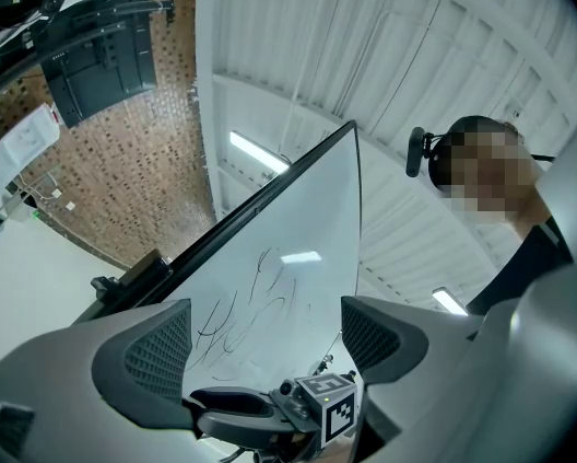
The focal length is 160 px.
Input: Say which is nearer to the lens: the spot at pixel <230, 157> or the spot at pixel <275, 314>.
Output: The spot at pixel <275, 314> is in front.
Input: Depth of the spot at pixel <163, 145> from the viewer in feet?
Output: Roughly 5.4 ft.
Input: Can you see whether the spot at pixel <285, 134> or the spot at pixel <228, 131> is farther from the camera?
Output: It's the spot at pixel <228, 131>.
Input: How far into the scene is the spot at pixel <348, 78>, counting from the camera in feet?
Output: That's 3.6 ft.
Input: Find the real distance, not the image one, between the spot at pixel <275, 314> and the spot at pixel <348, 78>. (in feet)
Output: About 6.0 ft, straight-line.
